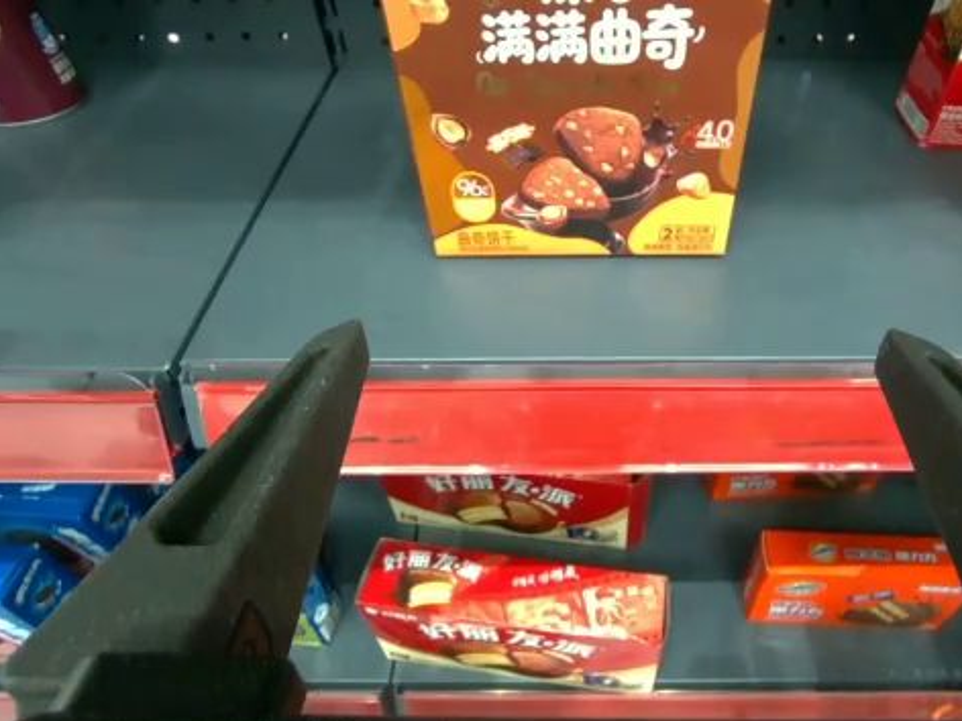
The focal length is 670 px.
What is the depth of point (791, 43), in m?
0.467
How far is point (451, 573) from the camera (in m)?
0.542
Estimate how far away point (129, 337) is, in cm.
28.8
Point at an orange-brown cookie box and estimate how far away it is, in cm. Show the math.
Position in the image: (581, 123)
Edges: (408, 128), (746, 128)
Size in pixels = 746 − 408 = 338 px
Actual size ≈ 13.5 cm
Distance = focal length × actual size / size in pixels = 670 × 13.5 / 338 = 26.8 cm
